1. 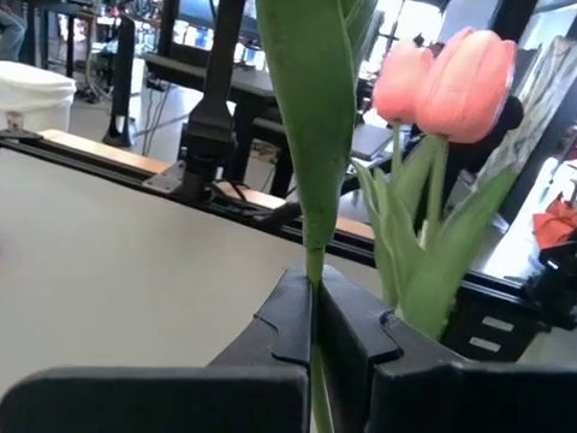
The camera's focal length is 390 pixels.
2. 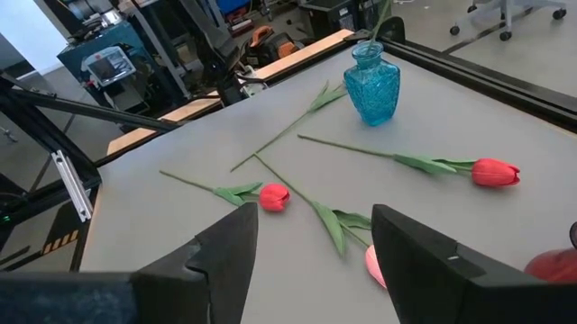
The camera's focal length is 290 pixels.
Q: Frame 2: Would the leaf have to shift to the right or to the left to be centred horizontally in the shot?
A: Left
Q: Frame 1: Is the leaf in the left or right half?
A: Right
